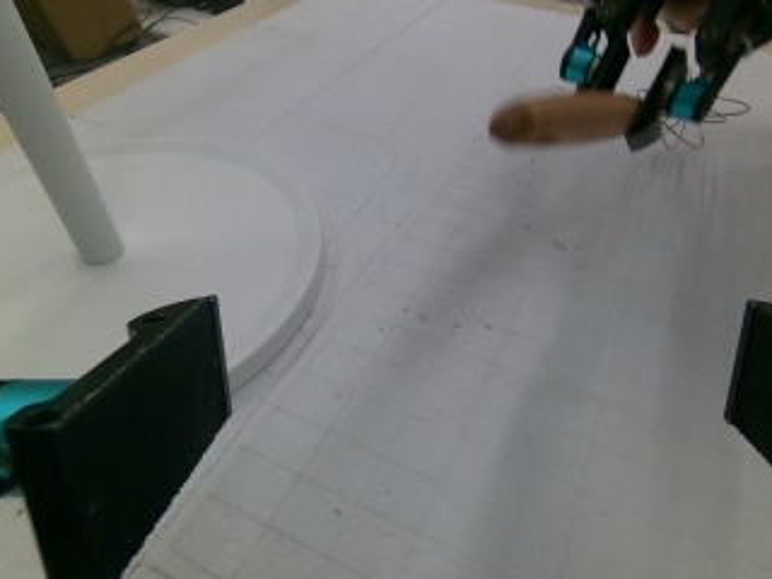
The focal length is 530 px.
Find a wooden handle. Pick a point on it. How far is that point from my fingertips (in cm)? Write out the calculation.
Where the fingertips would meet: at (469, 324), depth ~ 11.4 cm
Wooden handle: at (589, 114), depth ~ 20.8 cm
Ahead = object depth - fingertip depth = 20.8 - 11.4 = 9.4 cm
Right of the fingertips ~ 5.6 cm
Down from the fingertips ~ -7.7 cm
Straight-line distance = sqrt(ahead**2 + right**2 + down**2) = sqrt(9.4**2 + 5.6**2 + (-7.7)**2) = 13.4 cm
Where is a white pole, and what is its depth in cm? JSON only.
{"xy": [20, 78], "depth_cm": 18.6}
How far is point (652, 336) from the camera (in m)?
0.245
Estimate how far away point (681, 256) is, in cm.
28.6
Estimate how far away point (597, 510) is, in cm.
18.5
